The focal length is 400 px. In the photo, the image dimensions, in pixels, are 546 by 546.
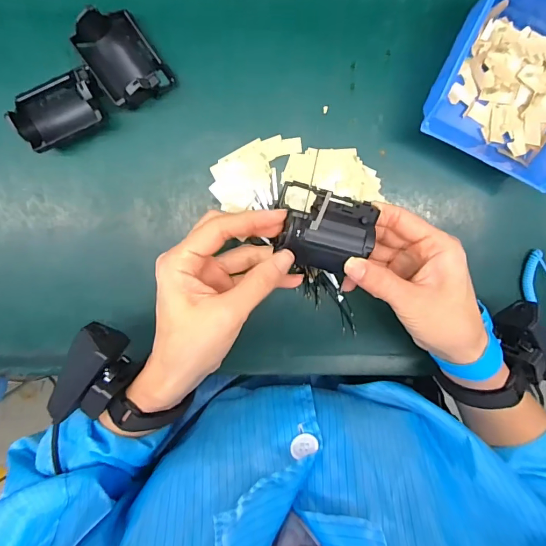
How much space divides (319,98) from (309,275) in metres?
0.16

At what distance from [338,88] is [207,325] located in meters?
0.24

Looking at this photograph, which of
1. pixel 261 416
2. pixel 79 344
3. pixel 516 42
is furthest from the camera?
pixel 516 42

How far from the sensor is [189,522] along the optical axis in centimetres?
24.9

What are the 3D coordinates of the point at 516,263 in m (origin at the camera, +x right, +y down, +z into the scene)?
(0.230, -0.009, 0.381)

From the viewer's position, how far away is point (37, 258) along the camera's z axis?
1.220 ft

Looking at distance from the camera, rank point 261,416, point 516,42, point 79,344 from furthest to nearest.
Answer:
point 516,42, point 261,416, point 79,344

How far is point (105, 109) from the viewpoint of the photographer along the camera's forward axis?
13.65 inches

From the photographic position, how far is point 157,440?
31.2 cm

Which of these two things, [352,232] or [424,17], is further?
[424,17]

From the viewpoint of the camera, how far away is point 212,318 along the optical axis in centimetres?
25.1

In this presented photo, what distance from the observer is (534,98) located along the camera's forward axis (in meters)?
0.34

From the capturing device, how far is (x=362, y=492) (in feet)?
0.83

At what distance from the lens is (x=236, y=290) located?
251 mm

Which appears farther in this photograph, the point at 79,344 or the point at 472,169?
the point at 472,169

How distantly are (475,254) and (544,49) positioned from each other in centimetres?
17.9

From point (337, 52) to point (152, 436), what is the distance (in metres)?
0.35

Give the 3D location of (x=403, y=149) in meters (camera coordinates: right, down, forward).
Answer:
(0.118, -0.112, 0.364)

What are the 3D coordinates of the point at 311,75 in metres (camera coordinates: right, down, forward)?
(0.034, -0.176, 0.358)

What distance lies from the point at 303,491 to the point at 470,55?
374 millimetres

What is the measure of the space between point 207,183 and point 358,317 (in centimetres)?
18.8

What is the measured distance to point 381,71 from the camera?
352mm
